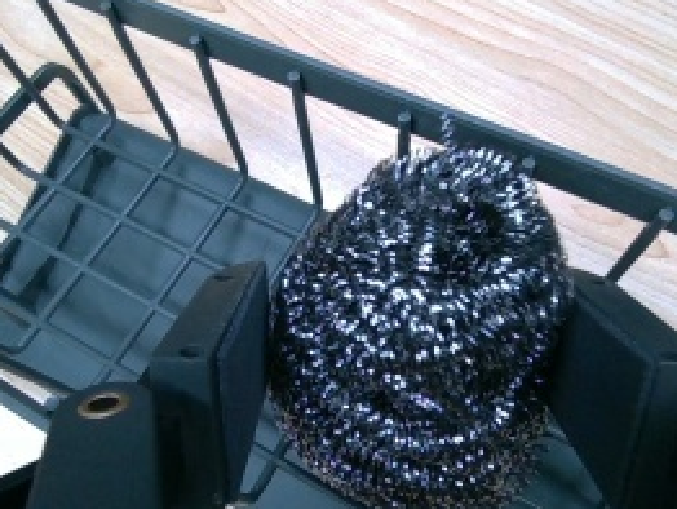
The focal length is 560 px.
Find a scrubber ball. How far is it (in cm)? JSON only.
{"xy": [427, 293], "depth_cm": 8.2}
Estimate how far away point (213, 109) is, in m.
0.25
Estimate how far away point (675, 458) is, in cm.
7.4
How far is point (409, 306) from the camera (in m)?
0.08
